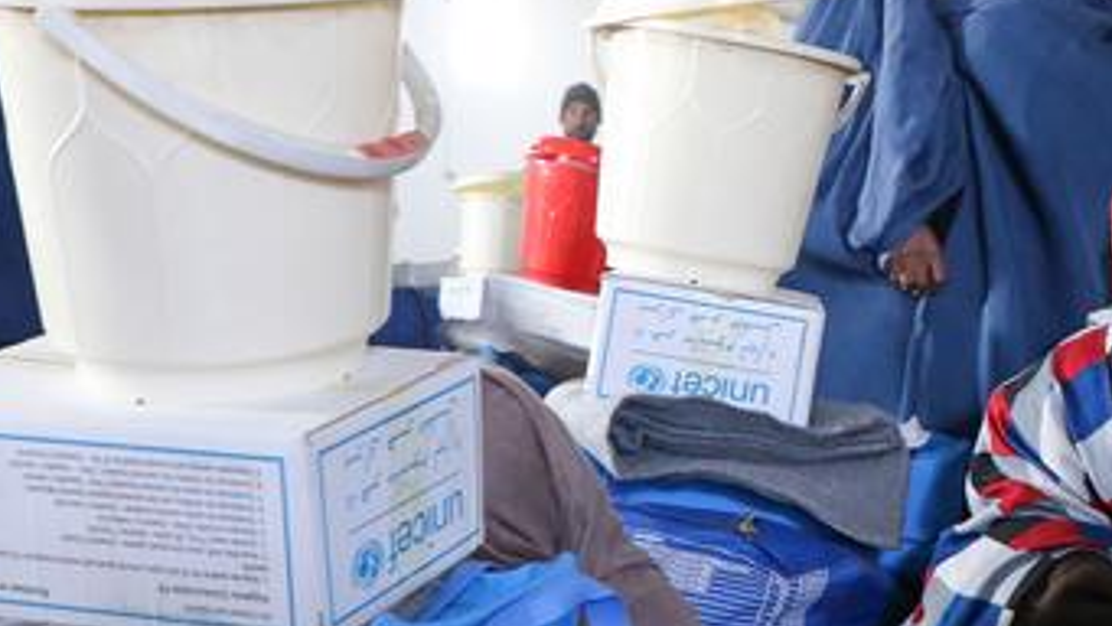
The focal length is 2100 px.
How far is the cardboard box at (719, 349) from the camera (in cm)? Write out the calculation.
Endpoints: (594, 332), (817, 362)
True span ~ 24.3 cm
Span in pixels = sqrt((817 - 594)**2 + (362 - 332)**2) = 225 px
Depth = focal length * true span / span in pixels = 2100 * 24.3 / 225 = 226.8 cm
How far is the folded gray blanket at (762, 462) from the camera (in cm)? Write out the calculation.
Endpoints: (610, 411), (909, 489)
True span ~ 33.4 cm
Span in pixels = sqrt((909 - 610)**2 + (489 - 411)**2) = 309 px
Depth = focal length * true span / span in pixels = 2100 * 33.4 / 309 = 227.0 cm
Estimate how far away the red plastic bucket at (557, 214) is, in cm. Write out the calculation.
Endpoints: (564, 135), (564, 289)
True span ~ 24.4 cm
Span in pixels = 289 - 135 = 154 px
Depth = focal length * true span / span in pixels = 2100 * 24.4 / 154 = 332.7 cm
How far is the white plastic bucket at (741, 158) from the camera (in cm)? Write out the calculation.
Endpoints: (729, 32), (729, 291)
True span ~ 27.2 cm
Span in pixels = 291 - 32 = 259 px
Depth = focal length * true span / span in pixels = 2100 * 27.2 / 259 = 220.5 cm
